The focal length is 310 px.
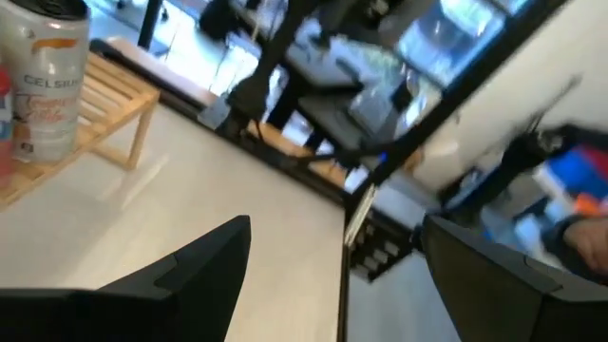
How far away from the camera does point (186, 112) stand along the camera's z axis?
2.415 feet

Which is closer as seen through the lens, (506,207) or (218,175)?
(218,175)

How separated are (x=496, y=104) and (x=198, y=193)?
3502 millimetres

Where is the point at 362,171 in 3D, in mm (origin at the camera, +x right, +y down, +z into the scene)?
(177, -8, 984)

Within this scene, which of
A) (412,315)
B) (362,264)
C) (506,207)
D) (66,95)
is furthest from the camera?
(506,207)

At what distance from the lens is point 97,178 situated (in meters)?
0.508

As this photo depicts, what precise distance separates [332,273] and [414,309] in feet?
5.126

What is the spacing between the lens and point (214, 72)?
8.511 feet

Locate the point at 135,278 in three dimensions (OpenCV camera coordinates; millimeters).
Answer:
(-36, 22, 64)

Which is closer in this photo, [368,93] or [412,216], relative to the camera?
[368,93]

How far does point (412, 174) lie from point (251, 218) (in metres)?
3.221

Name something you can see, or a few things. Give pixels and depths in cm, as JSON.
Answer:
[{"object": "white can", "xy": [43, 85], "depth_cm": 24.7}]

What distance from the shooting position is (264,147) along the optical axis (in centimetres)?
79.9

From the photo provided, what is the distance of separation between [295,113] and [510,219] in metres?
2.674

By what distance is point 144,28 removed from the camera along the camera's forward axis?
2.109 m

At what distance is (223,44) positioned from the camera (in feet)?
10.012

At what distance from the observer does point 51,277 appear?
0.382 meters

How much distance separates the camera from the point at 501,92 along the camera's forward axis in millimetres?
3146
